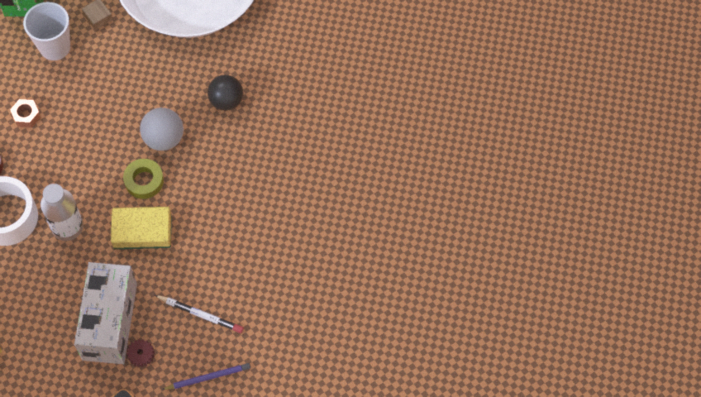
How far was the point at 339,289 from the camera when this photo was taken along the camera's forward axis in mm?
2236

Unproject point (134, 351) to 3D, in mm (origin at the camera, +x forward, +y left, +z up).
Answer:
(2179, 317, -225)

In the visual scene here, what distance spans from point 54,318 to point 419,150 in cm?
61.4

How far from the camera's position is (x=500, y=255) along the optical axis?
226.0 cm

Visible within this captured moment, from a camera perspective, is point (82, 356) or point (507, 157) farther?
point (507, 157)

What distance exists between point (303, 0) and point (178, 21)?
20.8cm

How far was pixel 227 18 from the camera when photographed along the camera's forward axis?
242.3 cm

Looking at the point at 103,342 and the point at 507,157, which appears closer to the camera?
the point at 103,342

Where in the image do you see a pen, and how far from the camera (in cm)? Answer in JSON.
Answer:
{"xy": [208, 376], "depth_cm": 217.0}

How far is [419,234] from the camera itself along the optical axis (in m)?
2.273

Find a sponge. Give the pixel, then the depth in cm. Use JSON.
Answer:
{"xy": [140, 227], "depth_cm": 224.3}

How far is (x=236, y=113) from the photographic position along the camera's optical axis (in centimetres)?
235.6

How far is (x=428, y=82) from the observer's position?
7.812 feet

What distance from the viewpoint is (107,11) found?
7.901 ft

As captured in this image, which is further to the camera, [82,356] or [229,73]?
[229,73]

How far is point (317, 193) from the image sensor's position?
7.548 feet

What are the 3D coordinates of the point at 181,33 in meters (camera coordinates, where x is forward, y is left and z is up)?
(2.411, 0.274, 0.267)

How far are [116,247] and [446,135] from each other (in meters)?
0.542

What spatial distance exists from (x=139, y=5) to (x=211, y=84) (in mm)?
217
